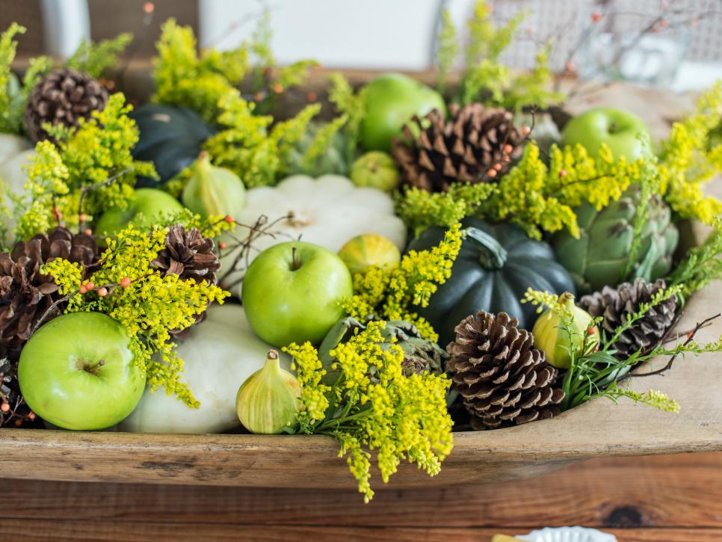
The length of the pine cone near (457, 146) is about 4 in.
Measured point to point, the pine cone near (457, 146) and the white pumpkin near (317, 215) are 5 in apart.
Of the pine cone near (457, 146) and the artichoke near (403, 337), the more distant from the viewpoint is the pine cone.
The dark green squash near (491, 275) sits 29 in from the camera.
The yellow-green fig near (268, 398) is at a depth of 25 in.
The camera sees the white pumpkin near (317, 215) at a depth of 33 in.
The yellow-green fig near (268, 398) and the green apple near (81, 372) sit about 4 in from each other.
